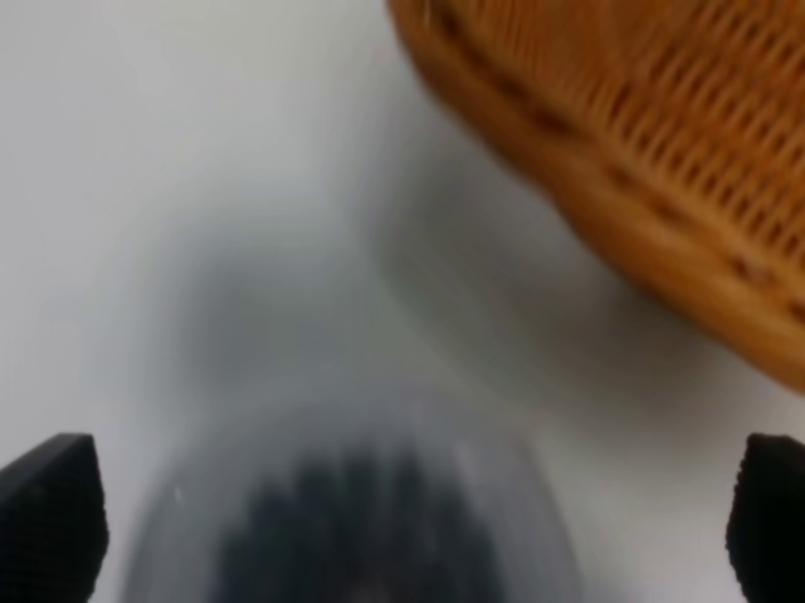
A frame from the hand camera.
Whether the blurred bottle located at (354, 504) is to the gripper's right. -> no
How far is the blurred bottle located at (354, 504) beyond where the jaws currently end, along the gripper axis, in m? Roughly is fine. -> 0.08 m
